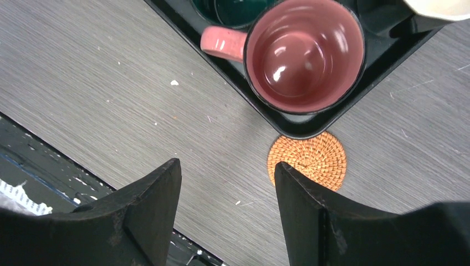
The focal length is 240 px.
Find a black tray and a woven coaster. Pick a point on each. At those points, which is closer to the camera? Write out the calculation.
Black tray: at (387, 51), depth ≈ 26.3 cm
Woven coaster: at (315, 155), depth ≈ 29.8 cm
Comparison: 26.3 < 29.8
Closer to the camera: black tray
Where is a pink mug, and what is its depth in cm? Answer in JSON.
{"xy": [299, 51], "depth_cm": 27.5}
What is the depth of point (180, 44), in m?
0.304
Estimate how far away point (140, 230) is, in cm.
8.5
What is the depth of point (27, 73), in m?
0.352
